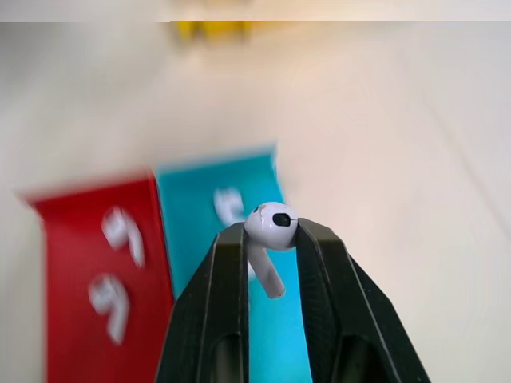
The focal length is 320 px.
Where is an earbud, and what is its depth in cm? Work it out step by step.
Position in the image: (107, 293)
Opposite edges: (97, 278), (125, 327)
Span in pixels = sqrt((125 - 97)^2 + (327 - 278)^2) = 56 px
Actual span: about 3.5 cm
Depth = focal length * actual span / span in pixels = 320 * 3.5 / 56 = 20.0 cm
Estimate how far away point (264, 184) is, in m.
0.213
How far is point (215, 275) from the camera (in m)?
0.068
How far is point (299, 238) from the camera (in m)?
0.093
